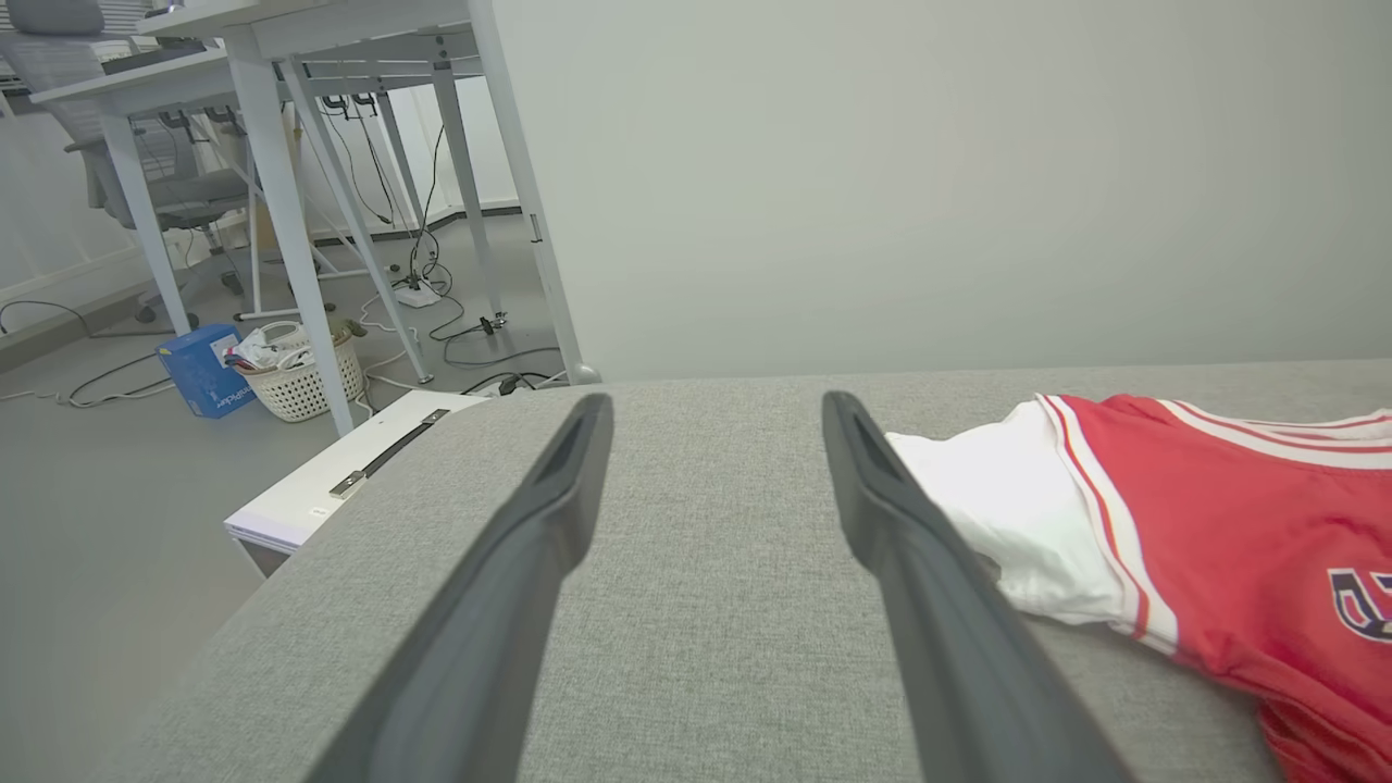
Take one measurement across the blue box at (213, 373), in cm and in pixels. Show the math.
Real size ≈ 20.7 cm
Endpoints: (192, 331), (231, 410)
Size in pixels = √((231 - 192)² + (410 - 331)²) = 88 px
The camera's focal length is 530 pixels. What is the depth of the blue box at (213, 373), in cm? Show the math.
Depth = focal length × real size / size in pixels = 530 × 20.7 / 88 = 124.7 cm
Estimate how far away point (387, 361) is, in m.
1.42
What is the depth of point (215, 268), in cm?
206.4
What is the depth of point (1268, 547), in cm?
21.3
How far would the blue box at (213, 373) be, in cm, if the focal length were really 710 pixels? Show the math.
Depth = focal length × real size / size in pixels = 710 × 20.7 / 88 = 167.0 cm
